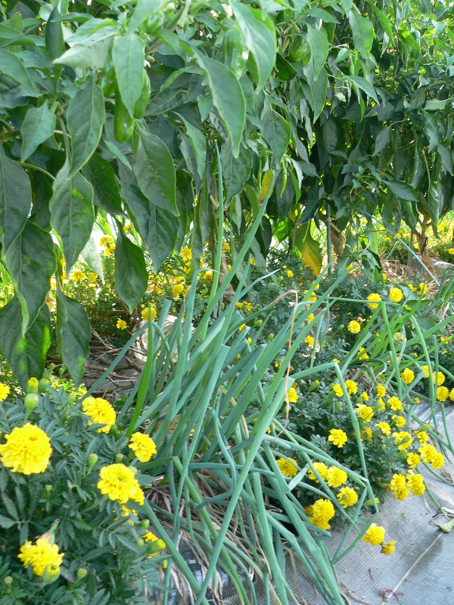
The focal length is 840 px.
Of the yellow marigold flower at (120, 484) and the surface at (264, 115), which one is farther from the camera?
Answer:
the surface at (264, 115)
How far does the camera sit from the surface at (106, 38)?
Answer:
~74.6 cm
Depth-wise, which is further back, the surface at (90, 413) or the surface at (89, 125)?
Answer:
the surface at (90, 413)
